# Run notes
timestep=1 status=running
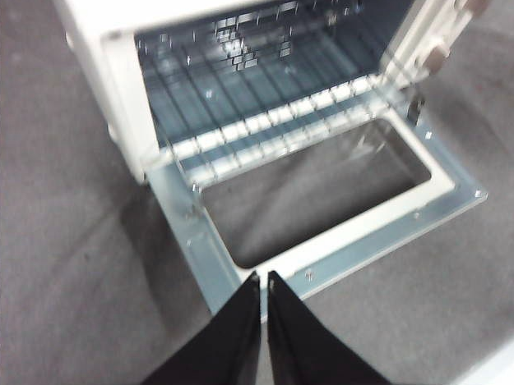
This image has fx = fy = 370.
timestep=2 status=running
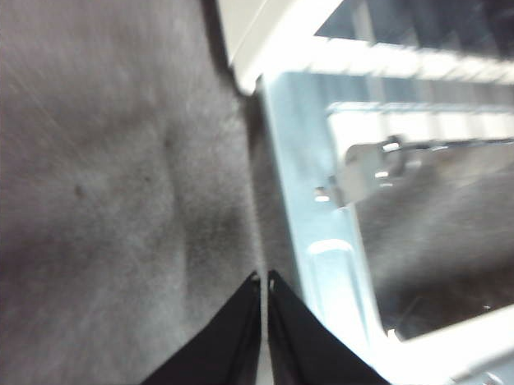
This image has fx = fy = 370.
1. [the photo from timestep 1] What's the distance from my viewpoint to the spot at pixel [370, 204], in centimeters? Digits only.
39.8
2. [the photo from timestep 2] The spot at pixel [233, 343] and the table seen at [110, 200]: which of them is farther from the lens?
table seen at [110, 200]
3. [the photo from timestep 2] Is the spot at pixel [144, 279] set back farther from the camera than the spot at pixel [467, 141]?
No
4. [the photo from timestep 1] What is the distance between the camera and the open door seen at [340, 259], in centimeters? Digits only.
32.3
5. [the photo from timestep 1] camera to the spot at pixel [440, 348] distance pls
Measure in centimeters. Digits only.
33.8
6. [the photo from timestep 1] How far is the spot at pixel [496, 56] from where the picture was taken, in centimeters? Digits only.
53.4
